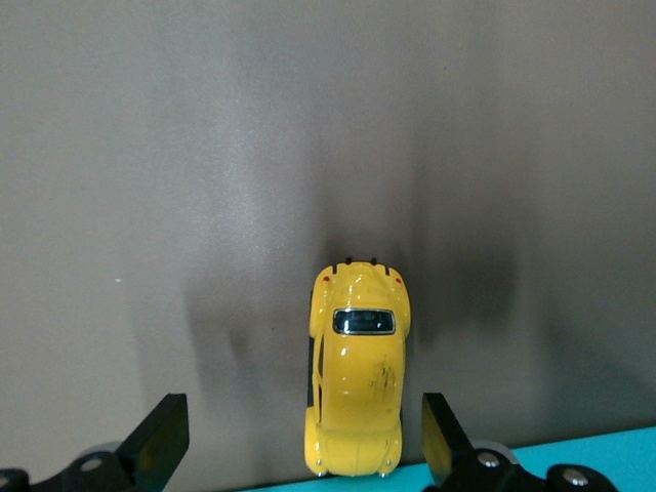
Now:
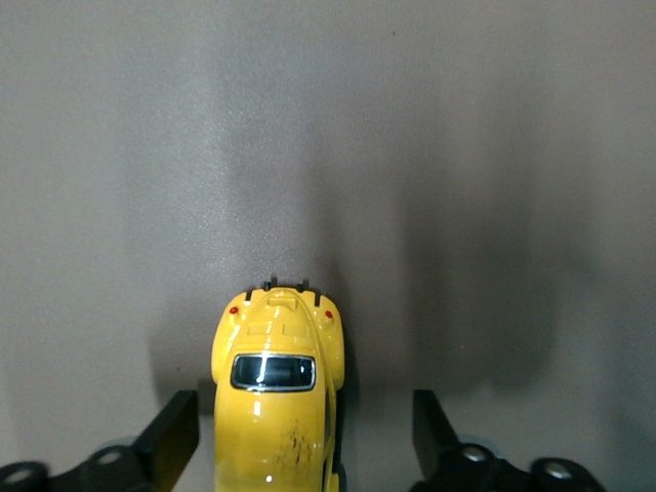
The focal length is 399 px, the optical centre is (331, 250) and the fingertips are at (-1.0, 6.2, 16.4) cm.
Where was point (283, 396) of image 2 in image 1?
[373, 338]
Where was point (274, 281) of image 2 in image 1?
[352, 257]
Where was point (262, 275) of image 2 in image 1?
[342, 253]
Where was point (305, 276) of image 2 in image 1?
[374, 254]
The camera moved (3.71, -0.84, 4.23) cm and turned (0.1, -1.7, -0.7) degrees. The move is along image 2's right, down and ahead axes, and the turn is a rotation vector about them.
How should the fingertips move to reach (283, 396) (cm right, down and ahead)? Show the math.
Same point in image 1: (373, 338)
Lens distortion: small
Without the rotation = (373, 338) rotated by (-0.1, 1.7, 0.7) degrees = (384, 340)
Parallax in x = 384 − 283 = 101 px
Pixels from centre = 384 − 331 = 53 px
Depth = (focal length × move right − pixels from centre × move ahead) ÷ parallax = (399 × 3.71 − 53 × 4.23) ÷ 101 = (1480.29 − 224.19) ÷ 101 = 1256.1 ÷ 101 = 12.4 cm
Right of the camera = (x − centre x) × depth ÷ focal length = (283 − 331) × 12.4 ÷ 399 = -1.5 cm
Down from the camera = (y − centre y) × depth ÷ focal length = (396 − 250) × 12.4 ÷ 399 = 4.5 cm
From the fingertips = (right, down, depth) − fingertips = (-1.5, 4.5, 12.4) − (-1.0, 6.2, 16.4) = (-0.5, -1.7, -4.0) cm
Between the fingers? no
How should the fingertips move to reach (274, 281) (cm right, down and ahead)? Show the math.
Same point in image 1: (352, 257)
Lens distortion: small
Without the rotation = (352, 257) rotated by (-0.1, 1.7, 0.7) degrees = (364, 258)
Parallax in x = 364 − 274 = 90 px
Pixels from centre = 364 − 331 = 33 px
Depth = (focal length × move right − pixels from centre × move ahead) ÷ parallax = (399 × 3.71 − 33 × 4.23) ÷ 90 = (1480.29 − 139.59) ÷ 90 = 1340.7 ÷ 90 = 14.9 cm
Right of the camera = (x − centre x) × depth ÷ focal length = (274 − 331) × 14.9 ÷ 399 = -2.1 cm
Down from the camera = (y − centre y) × depth ÷ focal length = (281 − 250) × 14.9 ÷ 399 = 1.2 cm
From the fingertips = (right, down, depth) − fingertips = (-2.1, 1.2, 14.9) − (-1.0, 6.2, 16.4) = (-1.1, -5.0, -1.5) cm
Between the fingers? no
